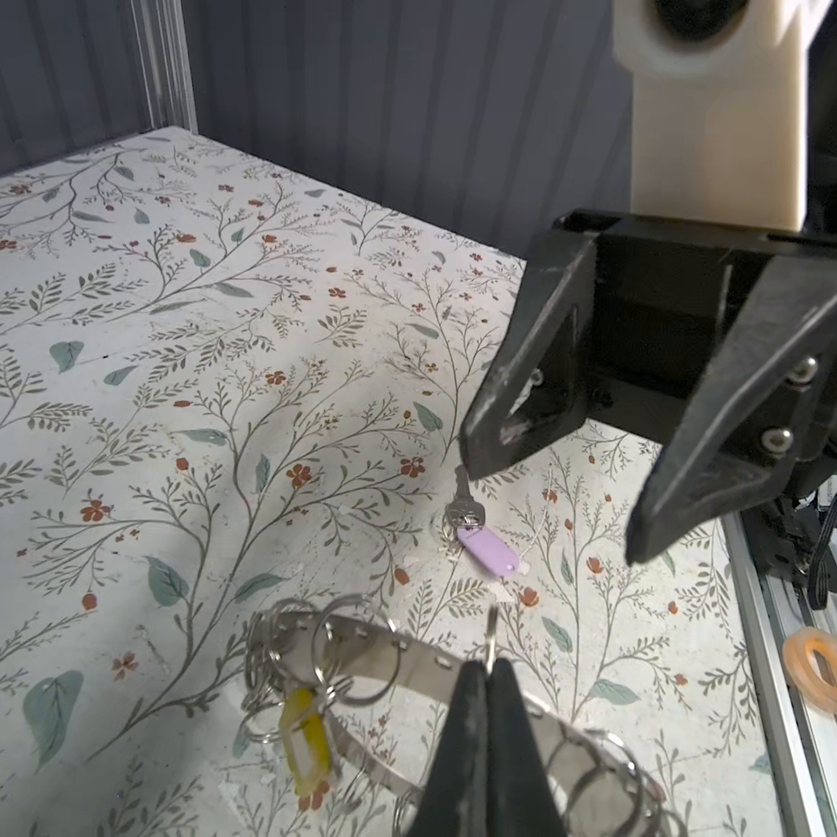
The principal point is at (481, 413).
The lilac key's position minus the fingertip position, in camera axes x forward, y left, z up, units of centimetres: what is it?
(21.3, 0.1, -2.5)

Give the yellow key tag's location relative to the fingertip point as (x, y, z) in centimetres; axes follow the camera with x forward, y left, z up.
(11.0, 7.3, -9.0)

